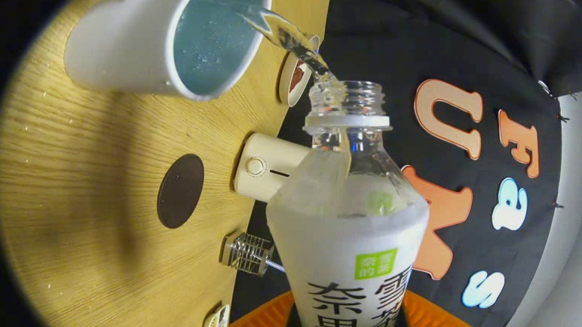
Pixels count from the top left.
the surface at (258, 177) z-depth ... 41.5 centimeters
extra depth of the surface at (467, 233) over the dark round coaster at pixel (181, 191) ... 38.3 centimeters
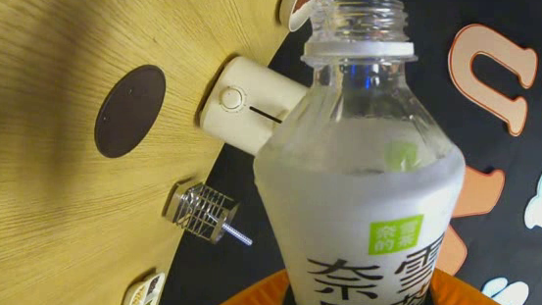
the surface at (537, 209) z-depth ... 69.4 centimeters
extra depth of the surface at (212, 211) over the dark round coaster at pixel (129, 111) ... 24.6 centimeters
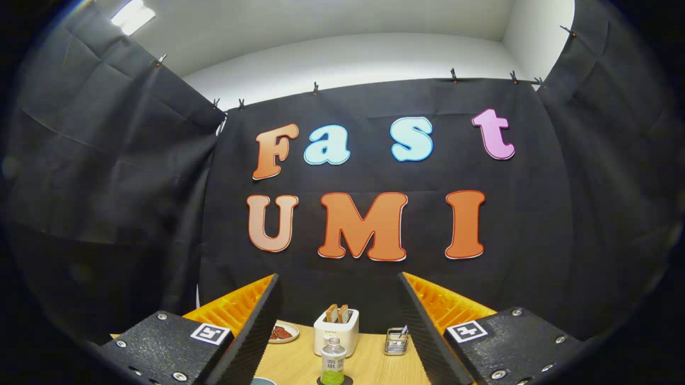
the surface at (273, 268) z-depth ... 95.1 centimeters
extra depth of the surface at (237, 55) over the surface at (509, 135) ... 149.9 centimeters
